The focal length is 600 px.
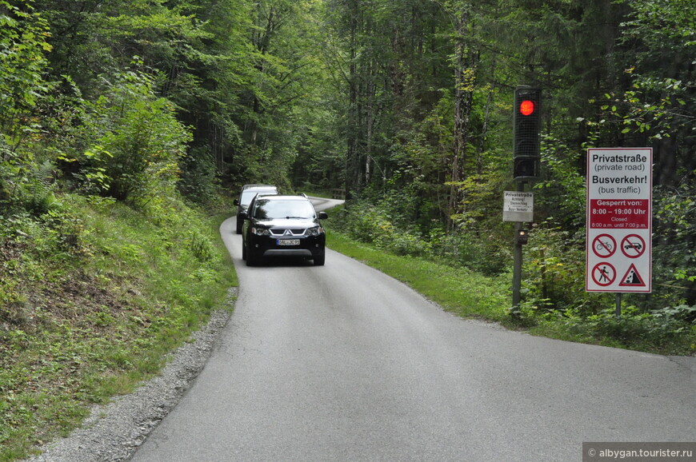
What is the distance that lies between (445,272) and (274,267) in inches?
177

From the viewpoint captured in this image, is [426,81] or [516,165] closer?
[516,165]

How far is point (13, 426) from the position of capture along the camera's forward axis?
15.5 ft

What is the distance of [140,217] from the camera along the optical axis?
49.6ft

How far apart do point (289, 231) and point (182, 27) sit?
358 inches

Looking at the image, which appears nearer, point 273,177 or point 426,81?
point 426,81

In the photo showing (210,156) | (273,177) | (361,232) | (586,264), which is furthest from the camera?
(273,177)

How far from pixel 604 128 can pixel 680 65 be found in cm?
239

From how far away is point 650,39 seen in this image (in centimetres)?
1005

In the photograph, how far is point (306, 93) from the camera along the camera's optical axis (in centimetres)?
4384

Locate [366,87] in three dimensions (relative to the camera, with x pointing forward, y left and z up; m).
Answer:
(33.66, -1.05, 7.99)

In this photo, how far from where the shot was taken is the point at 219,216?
33.8m

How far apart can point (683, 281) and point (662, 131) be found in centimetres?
288

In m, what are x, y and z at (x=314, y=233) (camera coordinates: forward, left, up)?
(15.98, 0.90, -0.07)

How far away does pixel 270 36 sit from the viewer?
44.6 m

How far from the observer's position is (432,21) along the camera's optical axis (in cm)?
2795

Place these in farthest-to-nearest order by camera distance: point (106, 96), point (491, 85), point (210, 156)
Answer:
point (210, 156) > point (491, 85) > point (106, 96)

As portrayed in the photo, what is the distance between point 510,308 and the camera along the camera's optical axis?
10.1 meters

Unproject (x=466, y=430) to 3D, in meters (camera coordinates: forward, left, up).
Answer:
(5.05, -0.99, -1.67)

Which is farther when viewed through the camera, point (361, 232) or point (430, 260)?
point (361, 232)

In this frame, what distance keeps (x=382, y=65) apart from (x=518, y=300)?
23.3 metres

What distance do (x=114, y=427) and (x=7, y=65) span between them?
5766 millimetres

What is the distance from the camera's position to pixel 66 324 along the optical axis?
7.24 meters
